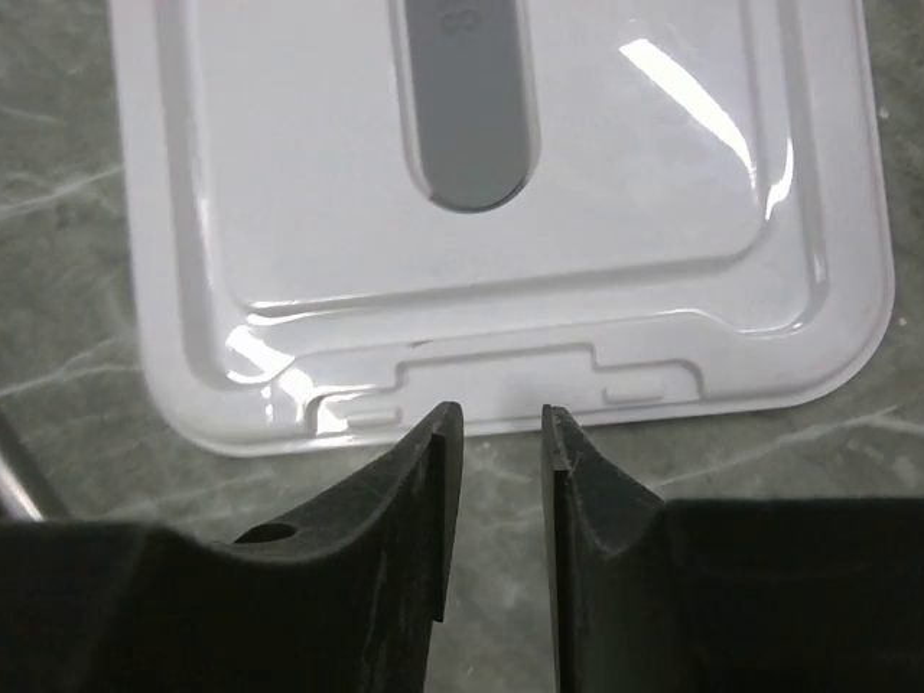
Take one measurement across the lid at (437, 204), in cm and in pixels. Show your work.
Physical size ≈ 21.1 cm
Edge pixels: (130, 232), (879, 166)
Apparent size = √((879 - 130)² + (232 - 166)²) = 752 px
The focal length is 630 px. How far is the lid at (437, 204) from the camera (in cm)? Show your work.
Distance from the camera = focal length · physical size / apparent size = 630 · 21.1 / 752 = 17.7 cm
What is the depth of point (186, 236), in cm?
18.1
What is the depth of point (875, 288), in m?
0.16
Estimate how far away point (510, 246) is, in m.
0.17
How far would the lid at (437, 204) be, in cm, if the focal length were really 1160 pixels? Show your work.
Distance from the camera = focal length · physical size / apparent size = 1160 · 21.1 / 752 = 32.5 cm
